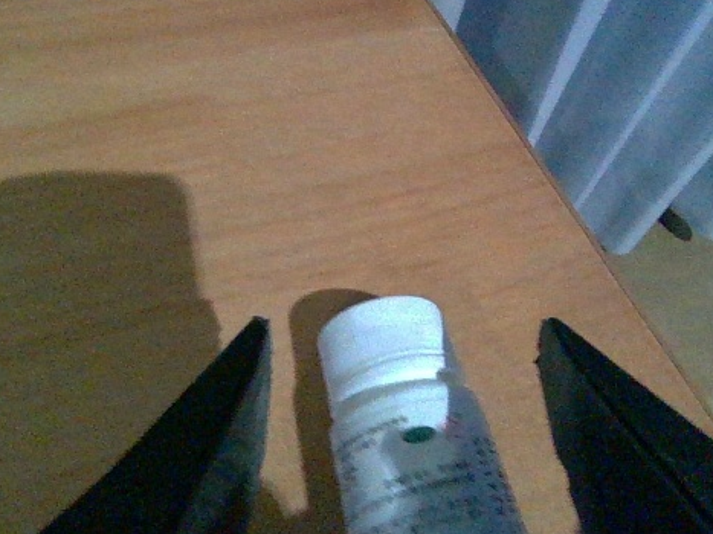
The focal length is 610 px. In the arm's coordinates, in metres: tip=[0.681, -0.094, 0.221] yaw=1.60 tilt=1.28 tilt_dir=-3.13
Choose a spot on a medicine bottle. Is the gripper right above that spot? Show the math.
Medicine bottle: pixel (405, 432)
Going straight down, the gripper lands at: (389, 377)
Error right in the picture ~ 0.002 m
Error up in the picture ~ -0.010 m
Picture right, in the arm's axes = (cos(yaw), sin(yaw)) = (cos(1.60), sin(1.60)) = (-0.029, 1.000)
Picture up, in the arm's axes = (-sin(yaw), cos(yaw)) = (-1.000, -0.029)
Move = error right * picture right + error up * picture up = 0.002 * (-0.029, 1.000) + (-0.010) * (-1.000, -0.029) = (0.010, 0.002) m
Target = tip + move = (0.681, -0.094) + (0.010, 0.002) = (0.691, -0.092) m
Length of the move = sqrt(0.010**2 + 0.002**2) = 0.010 m
Lined up (within 0.02 m)? 0.010 < 0.02, so yes
